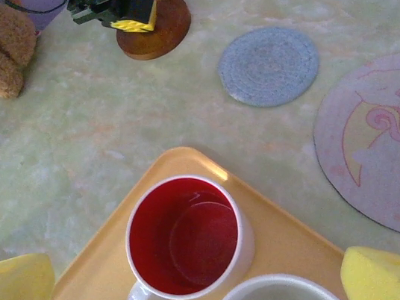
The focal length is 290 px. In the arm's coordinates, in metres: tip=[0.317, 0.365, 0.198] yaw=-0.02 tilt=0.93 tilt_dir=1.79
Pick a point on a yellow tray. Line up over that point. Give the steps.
Yellow tray: at (290, 228)
Going straight down, the gripper lands at: (240, 275)
Offset right in the image ≈ 0.029 m
Offset up in the image ≈ 0.041 m
Image right, in the arm's axes = (cos(yaw), sin(yaw)) = (cos(-0.02), sin(-0.02)) = (1.000, -0.020)
Image up, in the arm's axes = (-sin(yaw), cos(yaw)) = (0.020, 1.000)
Move = offset right × image right + offset up × image up = 0.029 × (1.000, -0.020) + 0.041 × (0.020, 1.000) = (0.030, 0.040) m
Target = tip + move = (0.317, 0.365) + (0.030, 0.040) = (0.347, 0.405) m
Length of the move = √(0.030² + 0.040²) = 0.050 m
Lined up already (within 0.02 m)? 0.050 ≥ 0.02, so no
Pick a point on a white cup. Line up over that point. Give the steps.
White cup: at (188, 240)
Going straight down, the gripper lands at: (240, 275)
Offset right in the image ≈ -0.062 m
Offset up in the image ≈ 0.036 m
Image right, in the arm's axes = (cos(yaw), sin(yaw)) = (cos(-0.02), sin(-0.02)) = (1.000, -0.020)
Image up, in the arm's axes = (-sin(yaw), cos(yaw)) = (0.020, 1.000)
Move = offset right × image right + offset up × image up = -0.062 × (1.000, -0.020) + 0.036 × (0.020, 1.000) = (-0.061, 0.037) m
Target = tip + move = (0.317, 0.365) + (-0.061, 0.037) = (0.256, 0.402) m
Length of the move = √((-0.061)² + 0.037²) = 0.071 m
Lined up already (within 0.02 m)? 0.071 ≥ 0.02, so no
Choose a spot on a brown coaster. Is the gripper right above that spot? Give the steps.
Brown coaster: at (168, 23)
Going straight down, the gripper lands at: (240, 275)
Offset right in the image ≈ -0.083 m
Offset up in the image ≈ 0.315 m
Image right, in the arm's axes = (cos(yaw), sin(yaw)) = (cos(-0.02), sin(-0.02)) = (1.000, -0.020)
Image up, in the arm's axes = (-sin(yaw), cos(yaw)) = (0.020, 1.000)
Move = offset right × image right + offset up × image up = -0.083 × (1.000, -0.020) + 0.315 × (0.020, 1.000) = (-0.077, 0.317) m
Target = tip + move = (0.317, 0.365) + (-0.077, 0.317) = (0.240, 0.682) m
Length of the move = √((-0.077)² + 0.317²) = 0.326 m
Lined up (within 0.02 m)? 0.326 ≥ 0.02, so no
